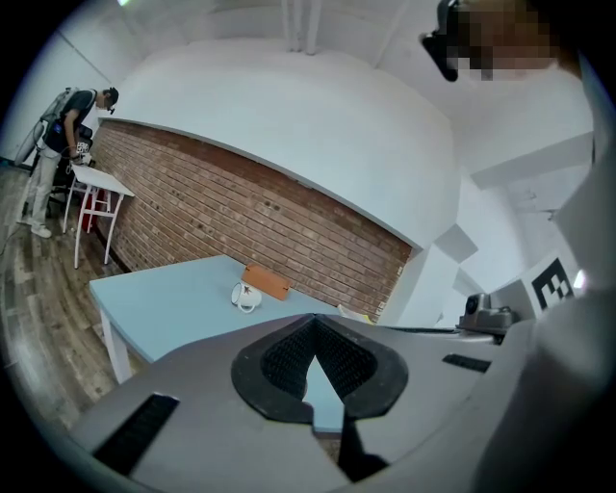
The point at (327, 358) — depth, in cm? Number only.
9.0
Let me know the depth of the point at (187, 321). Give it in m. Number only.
0.280
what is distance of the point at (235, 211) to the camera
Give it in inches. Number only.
35.8
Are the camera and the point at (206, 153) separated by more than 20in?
Yes
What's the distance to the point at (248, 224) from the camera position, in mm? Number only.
918
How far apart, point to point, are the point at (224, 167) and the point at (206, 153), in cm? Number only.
23.2
